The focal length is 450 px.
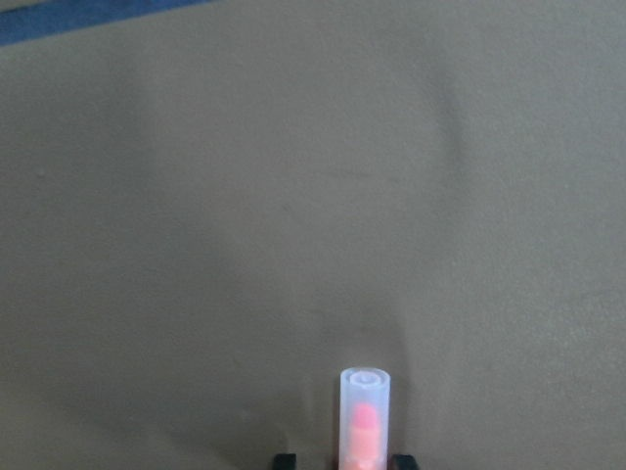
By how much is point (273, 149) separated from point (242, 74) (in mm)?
24

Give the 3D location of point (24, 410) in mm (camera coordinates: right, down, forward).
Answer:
(-101, 60, 158)

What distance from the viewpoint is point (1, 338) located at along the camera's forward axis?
6.10 inches

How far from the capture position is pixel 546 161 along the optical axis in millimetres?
140

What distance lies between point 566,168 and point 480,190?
0.088ft

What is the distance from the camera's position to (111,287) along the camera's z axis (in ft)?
0.50

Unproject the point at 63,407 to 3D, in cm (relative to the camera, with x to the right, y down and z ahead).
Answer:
(-8.7, 5.9, 15.7)

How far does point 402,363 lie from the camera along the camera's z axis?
15.1cm

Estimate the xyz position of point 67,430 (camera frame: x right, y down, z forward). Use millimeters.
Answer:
(-86, 67, 158)

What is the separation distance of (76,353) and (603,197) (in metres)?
0.18

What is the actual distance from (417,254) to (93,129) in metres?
0.11

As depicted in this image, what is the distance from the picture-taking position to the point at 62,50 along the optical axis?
0.14 meters

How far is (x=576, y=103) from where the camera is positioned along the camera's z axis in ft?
0.45

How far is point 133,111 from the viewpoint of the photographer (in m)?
0.14

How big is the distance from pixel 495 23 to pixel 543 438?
134mm

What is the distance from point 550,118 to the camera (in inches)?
5.46

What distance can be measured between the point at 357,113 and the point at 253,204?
4.3 centimetres

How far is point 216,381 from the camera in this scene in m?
0.15
